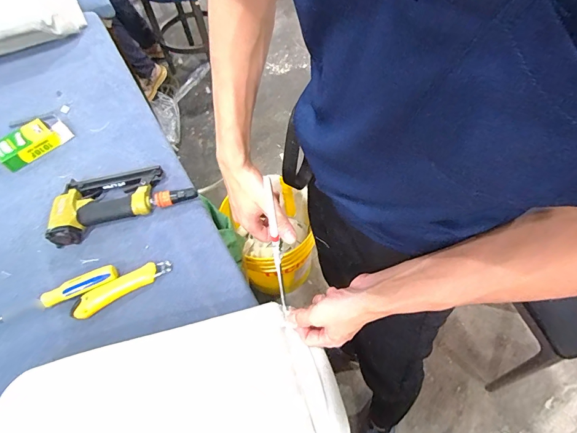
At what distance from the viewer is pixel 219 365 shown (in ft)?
1.57

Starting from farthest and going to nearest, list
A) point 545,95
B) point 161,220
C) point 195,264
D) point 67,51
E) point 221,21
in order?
1. point 67,51
2. point 161,220
3. point 195,264
4. point 221,21
5. point 545,95

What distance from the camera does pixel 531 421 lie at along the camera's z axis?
1072mm

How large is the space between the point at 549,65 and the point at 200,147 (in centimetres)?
196.0

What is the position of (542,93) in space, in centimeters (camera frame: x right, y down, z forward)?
(11.0, -5.3, 14.6)

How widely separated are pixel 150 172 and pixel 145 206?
0.08m

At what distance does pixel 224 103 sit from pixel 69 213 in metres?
0.39

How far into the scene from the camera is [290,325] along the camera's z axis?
48.6 centimetres

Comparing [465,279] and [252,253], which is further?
[252,253]

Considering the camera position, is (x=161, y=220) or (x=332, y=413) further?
(x=161, y=220)

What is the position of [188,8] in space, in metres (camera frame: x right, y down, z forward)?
(-0.662, -1.381, 2.302)

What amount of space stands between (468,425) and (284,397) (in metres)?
0.94

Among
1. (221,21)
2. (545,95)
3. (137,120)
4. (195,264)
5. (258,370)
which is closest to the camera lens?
(545,95)

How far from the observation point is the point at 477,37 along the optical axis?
163 mm

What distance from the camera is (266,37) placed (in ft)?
1.45

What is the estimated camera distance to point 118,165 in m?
0.74

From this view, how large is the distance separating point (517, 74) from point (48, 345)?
0.66 metres

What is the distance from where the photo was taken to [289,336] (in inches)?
18.86

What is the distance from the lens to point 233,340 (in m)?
0.49

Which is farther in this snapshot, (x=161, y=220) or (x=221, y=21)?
(x=161, y=220)

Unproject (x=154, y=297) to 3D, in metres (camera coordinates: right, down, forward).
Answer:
(-0.214, 0.131, 0.564)

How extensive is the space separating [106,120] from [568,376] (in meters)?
1.58

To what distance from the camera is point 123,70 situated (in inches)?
38.14
